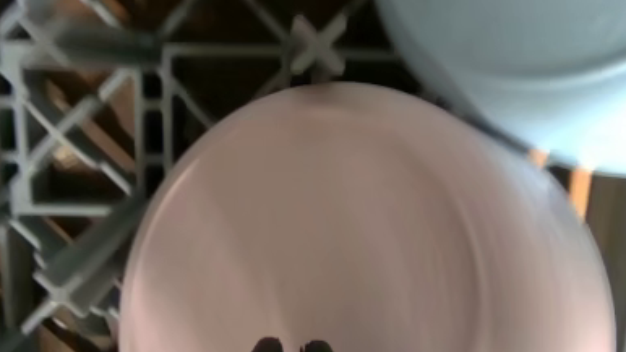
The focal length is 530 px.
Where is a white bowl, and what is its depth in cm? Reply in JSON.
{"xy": [352, 227], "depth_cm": 10.8}
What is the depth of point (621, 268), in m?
0.163
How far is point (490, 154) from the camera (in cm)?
10.8
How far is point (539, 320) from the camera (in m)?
0.100
